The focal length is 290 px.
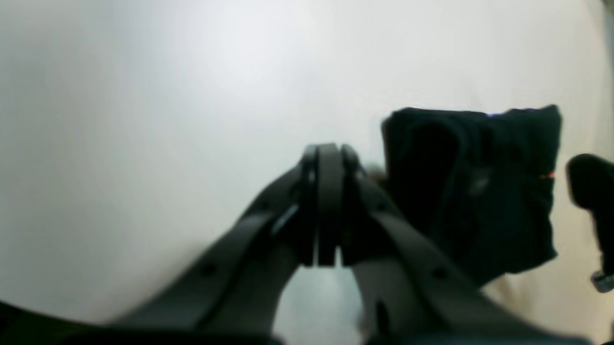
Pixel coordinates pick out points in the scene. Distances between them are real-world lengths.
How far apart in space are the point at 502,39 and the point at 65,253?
424 millimetres

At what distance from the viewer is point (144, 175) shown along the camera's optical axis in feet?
0.516

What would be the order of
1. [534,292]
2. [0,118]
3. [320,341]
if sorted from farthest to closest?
[534,292] > [320,341] > [0,118]

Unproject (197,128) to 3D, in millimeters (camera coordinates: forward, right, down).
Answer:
(170, -62, -25)

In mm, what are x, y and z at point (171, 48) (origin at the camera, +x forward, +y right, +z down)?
(166, -75, -68)

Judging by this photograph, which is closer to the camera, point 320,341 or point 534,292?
point 320,341

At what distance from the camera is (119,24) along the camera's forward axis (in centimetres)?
15.4

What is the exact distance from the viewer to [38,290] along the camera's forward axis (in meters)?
0.133

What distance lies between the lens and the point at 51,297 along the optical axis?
13.5 centimetres

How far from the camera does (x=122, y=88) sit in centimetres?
15.4

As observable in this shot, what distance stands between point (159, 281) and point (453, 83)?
0.952ft

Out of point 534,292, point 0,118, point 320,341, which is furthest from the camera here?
point 534,292

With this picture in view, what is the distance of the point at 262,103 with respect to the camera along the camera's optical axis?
188 mm

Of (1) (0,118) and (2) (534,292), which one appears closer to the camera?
(1) (0,118)

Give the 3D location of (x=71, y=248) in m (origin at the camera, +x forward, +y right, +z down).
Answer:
(0.141, -0.111, 0.036)

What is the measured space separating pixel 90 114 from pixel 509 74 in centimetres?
39.3

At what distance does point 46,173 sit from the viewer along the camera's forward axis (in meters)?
0.138

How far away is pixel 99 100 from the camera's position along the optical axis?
150mm

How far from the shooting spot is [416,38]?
0.255 m

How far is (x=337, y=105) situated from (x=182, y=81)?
103mm

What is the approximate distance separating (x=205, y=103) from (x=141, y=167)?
0.050 meters

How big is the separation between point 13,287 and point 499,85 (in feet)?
1.363

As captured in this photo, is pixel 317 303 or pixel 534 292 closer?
pixel 317 303
